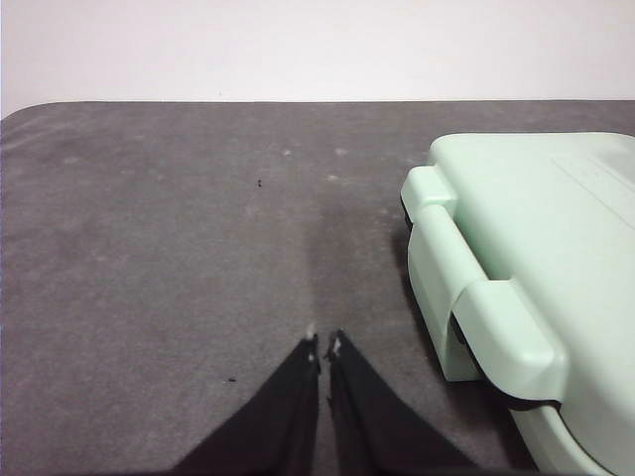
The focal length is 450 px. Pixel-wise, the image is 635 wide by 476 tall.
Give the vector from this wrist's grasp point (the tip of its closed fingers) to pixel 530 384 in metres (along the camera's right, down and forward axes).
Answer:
(0.077, 0.026, 0.049)

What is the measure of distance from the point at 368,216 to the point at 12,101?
1.902 feet

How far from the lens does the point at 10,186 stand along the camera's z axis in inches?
17.19

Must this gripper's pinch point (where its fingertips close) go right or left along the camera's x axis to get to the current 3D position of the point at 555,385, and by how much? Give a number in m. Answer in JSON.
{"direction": "right", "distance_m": 0.086}

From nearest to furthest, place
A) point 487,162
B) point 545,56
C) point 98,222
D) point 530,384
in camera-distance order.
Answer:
point 530,384 < point 487,162 < point 98,222 < point 545,56

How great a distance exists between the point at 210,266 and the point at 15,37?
0.519 metres

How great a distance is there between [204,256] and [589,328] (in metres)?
0.263

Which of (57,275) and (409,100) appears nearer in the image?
(57,275)

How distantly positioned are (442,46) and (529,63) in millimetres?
144

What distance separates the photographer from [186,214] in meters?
0.399

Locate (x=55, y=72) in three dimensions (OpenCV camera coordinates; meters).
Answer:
(-0.380, -0.234, 0.638)

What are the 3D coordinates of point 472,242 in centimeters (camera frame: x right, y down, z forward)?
(8.1, 0.2, 24.7)

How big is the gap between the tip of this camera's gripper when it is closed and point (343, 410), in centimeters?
2.9

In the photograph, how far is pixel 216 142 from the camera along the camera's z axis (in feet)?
1.786

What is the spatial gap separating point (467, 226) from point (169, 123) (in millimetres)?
469

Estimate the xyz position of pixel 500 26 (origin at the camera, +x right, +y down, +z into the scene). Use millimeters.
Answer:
(256, -310, 660)

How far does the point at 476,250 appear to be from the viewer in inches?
9.45

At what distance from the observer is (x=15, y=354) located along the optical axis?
0.864ft

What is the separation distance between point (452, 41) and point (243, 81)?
0.314 metres

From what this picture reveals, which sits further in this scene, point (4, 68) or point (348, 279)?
point (4, 68)

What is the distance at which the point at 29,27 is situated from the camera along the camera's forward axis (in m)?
0.602

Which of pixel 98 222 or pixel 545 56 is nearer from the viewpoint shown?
pixel 98 222

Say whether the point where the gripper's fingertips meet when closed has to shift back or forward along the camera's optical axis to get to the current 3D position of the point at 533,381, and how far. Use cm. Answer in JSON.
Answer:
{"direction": "forward", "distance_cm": 4.8}

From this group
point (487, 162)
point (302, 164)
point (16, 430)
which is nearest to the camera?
point (16, 430)

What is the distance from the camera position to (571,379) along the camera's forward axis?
0.542 feet

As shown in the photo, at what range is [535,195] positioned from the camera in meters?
0.255

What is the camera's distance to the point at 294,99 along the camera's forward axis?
0.692m
